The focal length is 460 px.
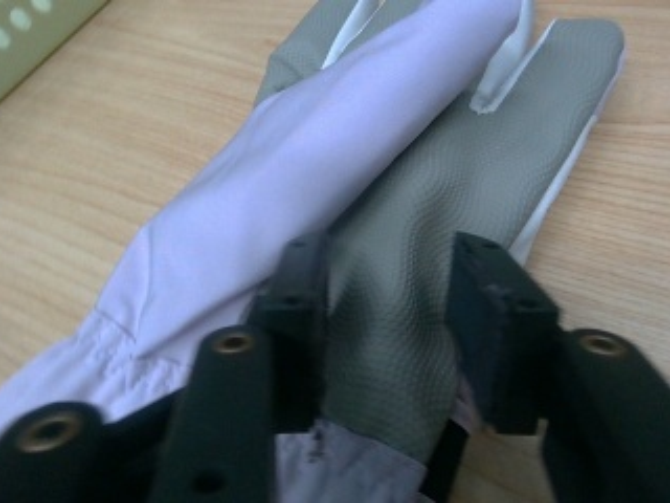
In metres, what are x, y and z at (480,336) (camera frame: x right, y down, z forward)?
(0.025, 0.014, 0.076)

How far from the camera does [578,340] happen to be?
0.068m

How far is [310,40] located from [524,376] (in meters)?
0.143

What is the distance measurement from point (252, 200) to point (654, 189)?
119mm

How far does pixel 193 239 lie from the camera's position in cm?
11.1

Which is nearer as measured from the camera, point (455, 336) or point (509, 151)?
point (455, 336)

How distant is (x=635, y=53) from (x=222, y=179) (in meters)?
0.158

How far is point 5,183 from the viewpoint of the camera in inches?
7.90

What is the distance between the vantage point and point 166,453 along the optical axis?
4.9cm

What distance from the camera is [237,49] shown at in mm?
218

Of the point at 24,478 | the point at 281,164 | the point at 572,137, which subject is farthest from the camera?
the point at 572,137

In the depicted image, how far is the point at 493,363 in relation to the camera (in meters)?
0.072

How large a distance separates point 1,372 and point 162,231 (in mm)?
86

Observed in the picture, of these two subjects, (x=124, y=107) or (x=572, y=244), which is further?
(x=124, y=107)

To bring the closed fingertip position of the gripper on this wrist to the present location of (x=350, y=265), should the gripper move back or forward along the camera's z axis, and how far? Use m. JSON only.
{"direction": "back", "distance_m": 0.018}

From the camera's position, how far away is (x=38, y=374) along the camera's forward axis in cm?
12.4

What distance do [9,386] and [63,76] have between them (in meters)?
0.173

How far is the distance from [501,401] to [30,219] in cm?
19.2

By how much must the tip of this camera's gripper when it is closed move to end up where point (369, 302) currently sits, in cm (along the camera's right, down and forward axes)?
(-0.4, 0.4, -2.3)

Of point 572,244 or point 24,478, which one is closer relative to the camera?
point 24,478

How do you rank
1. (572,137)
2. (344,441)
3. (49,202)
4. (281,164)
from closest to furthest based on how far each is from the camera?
(344,441), (281,164), (572,137), (49,202)

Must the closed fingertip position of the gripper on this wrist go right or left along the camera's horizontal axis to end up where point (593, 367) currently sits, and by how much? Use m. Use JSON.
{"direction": "right", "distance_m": 0.024}

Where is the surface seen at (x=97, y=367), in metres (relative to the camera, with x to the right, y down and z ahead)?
(-0.057, 0.028, 0.110)

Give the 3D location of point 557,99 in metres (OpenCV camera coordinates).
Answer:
(0.066, -0.045, 0.133)

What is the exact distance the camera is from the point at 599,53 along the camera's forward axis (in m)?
0.138

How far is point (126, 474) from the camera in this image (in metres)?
0.060

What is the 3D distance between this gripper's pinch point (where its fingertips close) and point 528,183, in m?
0.049
